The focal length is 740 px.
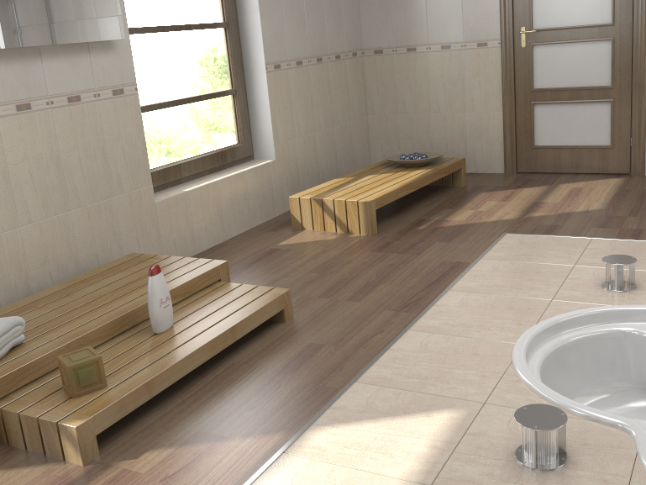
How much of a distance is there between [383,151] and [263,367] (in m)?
3.89

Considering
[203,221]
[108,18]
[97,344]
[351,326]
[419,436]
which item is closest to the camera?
[419,436]

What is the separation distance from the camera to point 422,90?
20.4 ft

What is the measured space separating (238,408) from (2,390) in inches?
31.6

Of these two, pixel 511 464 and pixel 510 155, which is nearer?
pixel 511 464

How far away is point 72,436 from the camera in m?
2.37

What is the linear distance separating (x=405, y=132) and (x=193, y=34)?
2.28 meters

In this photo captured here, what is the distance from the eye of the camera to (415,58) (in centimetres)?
615

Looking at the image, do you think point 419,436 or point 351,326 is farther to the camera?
point 351,326

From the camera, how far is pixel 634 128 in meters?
5.47

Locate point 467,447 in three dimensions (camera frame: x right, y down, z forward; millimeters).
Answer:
(441, 624, 2271)

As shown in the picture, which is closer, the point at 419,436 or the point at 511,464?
the point at 511,464

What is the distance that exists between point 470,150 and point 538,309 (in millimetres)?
3095

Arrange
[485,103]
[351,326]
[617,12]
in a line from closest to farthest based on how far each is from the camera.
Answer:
[351,326] < [617,12] < [485,103]

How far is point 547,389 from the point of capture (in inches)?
99.5

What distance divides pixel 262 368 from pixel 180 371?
0.34 metres

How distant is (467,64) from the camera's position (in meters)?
5.95

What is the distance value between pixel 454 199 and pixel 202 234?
1.86m

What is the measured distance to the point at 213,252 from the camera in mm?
4599

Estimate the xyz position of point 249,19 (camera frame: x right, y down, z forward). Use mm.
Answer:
(-498, -1519, 5070)

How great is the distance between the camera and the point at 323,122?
19.2 ft

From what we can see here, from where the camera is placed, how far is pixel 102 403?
2485 millimetres

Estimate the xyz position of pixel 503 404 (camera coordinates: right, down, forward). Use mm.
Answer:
(607, 544, 2497)
